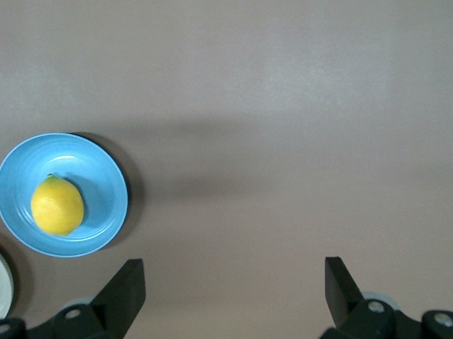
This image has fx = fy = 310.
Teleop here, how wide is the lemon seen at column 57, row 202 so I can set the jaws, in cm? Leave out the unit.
7.8
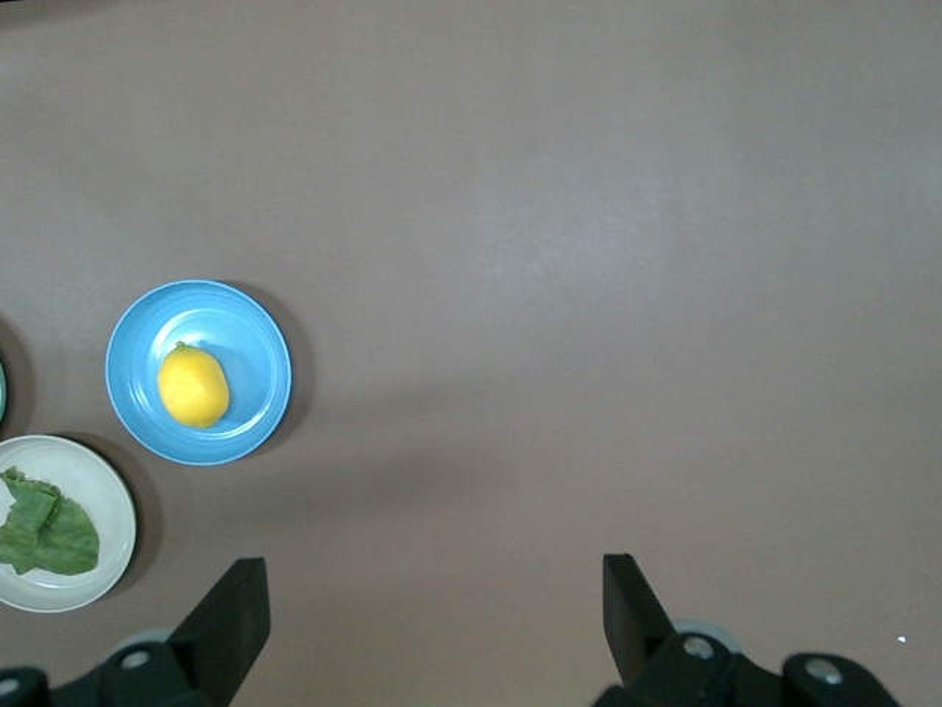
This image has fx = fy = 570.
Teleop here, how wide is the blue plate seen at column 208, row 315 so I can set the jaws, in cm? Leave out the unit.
19.6
